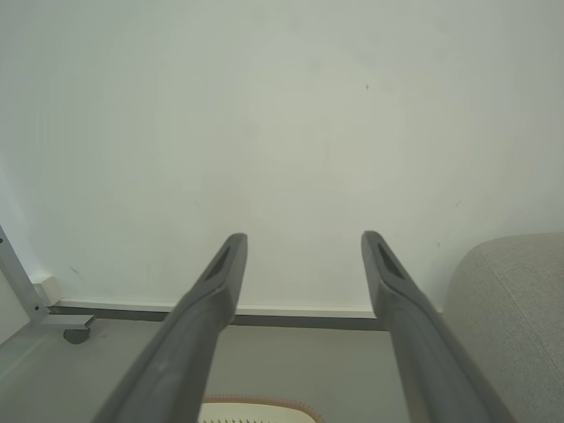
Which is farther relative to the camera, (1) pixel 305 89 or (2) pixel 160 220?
(2) pixel 160 220

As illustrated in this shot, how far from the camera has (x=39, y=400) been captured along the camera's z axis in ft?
2.218

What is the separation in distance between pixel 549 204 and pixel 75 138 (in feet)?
3.349

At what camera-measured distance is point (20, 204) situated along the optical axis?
32.45 inches

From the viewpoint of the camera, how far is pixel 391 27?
1.583ft

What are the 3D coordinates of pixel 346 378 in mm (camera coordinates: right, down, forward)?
(142, 367, 593)

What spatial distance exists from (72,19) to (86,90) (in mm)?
131

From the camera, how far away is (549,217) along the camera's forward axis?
503 millimetres

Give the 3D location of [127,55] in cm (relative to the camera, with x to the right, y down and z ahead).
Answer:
(-30.1, -30.6, 61.8)

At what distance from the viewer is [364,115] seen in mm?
538

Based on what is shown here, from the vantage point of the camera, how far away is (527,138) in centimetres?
47.4

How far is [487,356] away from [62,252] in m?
1.019

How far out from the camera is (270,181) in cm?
63.2

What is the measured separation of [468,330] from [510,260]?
0.121 m

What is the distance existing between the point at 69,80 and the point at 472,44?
79.2 cm

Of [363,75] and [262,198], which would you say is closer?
[363,75]

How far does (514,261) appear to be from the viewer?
0.374 meters

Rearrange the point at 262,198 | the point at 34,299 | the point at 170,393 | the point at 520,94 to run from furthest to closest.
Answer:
the point at 34,299 > the point at 262,198 > the point at 520,94 > the point at 170,393

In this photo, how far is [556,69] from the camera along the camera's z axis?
0.430m

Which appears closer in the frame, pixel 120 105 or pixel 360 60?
pixel 360 60

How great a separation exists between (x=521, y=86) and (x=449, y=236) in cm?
29.6

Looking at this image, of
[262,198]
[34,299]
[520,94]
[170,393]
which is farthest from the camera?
[34,299]

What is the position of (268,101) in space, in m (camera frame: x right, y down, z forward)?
(-0.023, -0.211, 0.577)
